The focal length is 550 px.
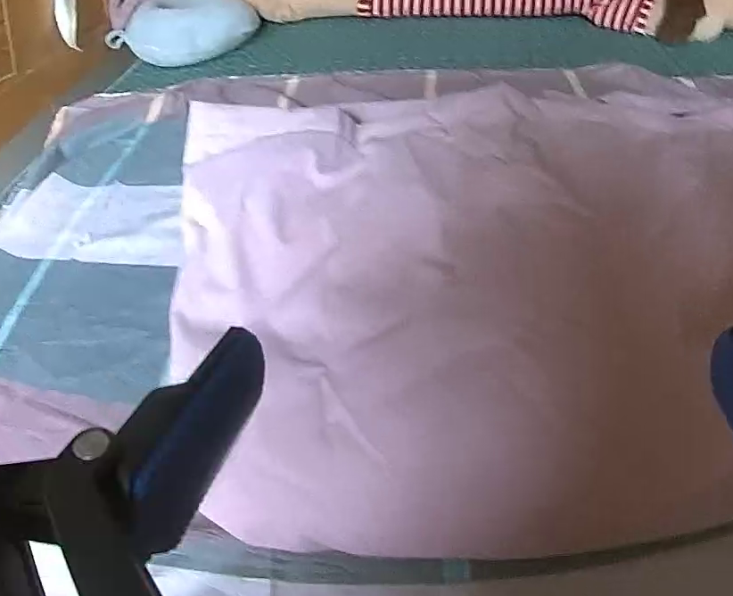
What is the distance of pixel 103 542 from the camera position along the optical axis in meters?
0.059

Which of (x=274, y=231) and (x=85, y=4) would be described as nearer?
(x=274, y=231)

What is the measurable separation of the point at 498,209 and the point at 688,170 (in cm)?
12.3

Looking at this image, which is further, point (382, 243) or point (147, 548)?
point (382, 243)

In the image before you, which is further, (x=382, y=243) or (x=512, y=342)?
(x=382, y=243)

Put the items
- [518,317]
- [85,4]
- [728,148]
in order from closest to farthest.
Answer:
[518,317] < [728,148] < [85,4]

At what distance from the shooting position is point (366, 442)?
24.3 centimetres

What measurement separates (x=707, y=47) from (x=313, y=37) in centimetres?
71.4

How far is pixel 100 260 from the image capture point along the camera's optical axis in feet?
1.670

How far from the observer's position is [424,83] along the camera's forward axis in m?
0.715

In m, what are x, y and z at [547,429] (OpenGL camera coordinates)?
(0.076, -0.060, -0.228)

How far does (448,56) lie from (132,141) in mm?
494

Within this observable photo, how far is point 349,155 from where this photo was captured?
323 mm

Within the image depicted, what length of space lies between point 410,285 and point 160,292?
0.292 meters

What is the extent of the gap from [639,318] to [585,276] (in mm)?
35

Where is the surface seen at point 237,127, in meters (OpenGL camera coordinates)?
(-0.089, 0.109, -0.349)

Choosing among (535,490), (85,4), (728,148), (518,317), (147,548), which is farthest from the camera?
(85,4)

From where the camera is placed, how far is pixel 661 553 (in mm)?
247

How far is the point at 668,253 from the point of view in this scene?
25.3 centimetres

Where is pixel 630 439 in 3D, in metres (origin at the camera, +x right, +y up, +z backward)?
(0.113, -0.068, -0.221)

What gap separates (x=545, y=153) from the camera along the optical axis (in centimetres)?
29.9

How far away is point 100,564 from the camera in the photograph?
0.055m

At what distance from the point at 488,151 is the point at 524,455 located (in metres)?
0.174
